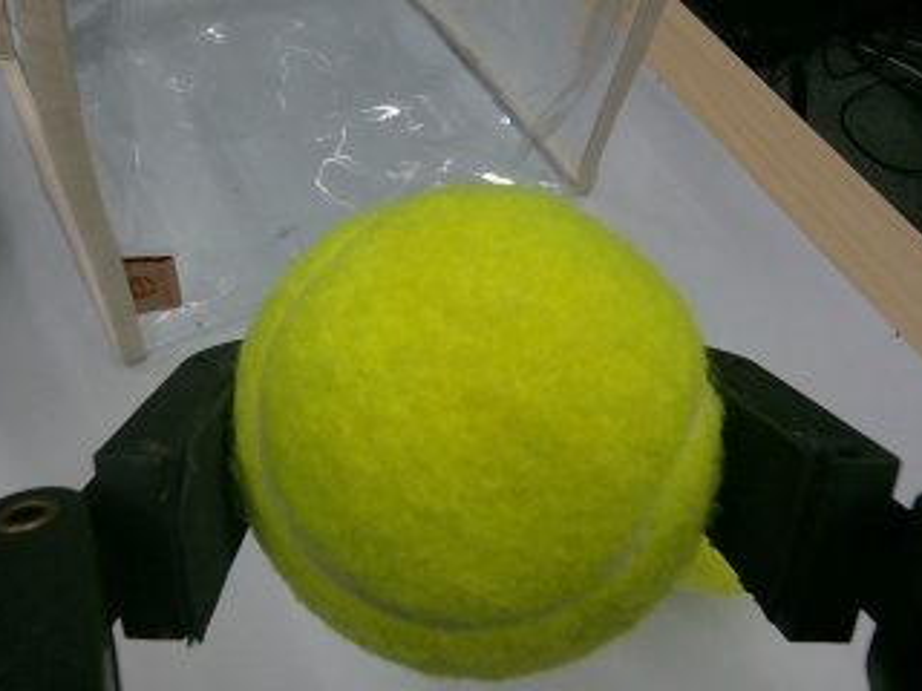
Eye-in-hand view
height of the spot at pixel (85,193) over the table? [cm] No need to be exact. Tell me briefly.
Its height is 9 centimetres.
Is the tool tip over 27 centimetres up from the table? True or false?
false
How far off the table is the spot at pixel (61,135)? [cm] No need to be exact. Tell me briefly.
It's 11 centimetres up.
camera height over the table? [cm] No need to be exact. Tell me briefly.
It's 25 centimetres up.
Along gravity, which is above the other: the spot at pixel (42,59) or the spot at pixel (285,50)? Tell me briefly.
It's the spot at pixel (42,59).
